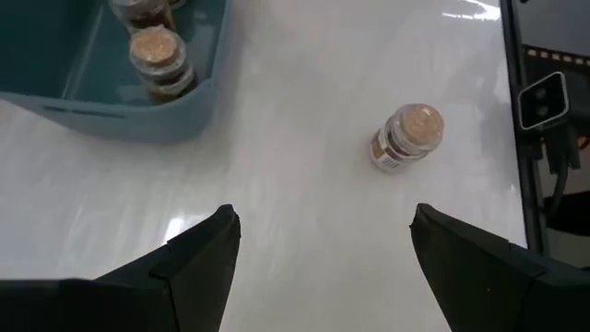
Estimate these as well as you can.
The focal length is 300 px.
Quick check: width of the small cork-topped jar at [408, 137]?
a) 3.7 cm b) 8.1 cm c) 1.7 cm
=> a)
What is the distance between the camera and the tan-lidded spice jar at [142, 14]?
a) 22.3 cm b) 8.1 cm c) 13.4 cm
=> a)
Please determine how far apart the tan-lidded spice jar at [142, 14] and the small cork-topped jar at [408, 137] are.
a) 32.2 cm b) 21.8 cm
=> b)
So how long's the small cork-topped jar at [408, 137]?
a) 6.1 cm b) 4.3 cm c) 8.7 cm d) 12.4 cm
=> a)
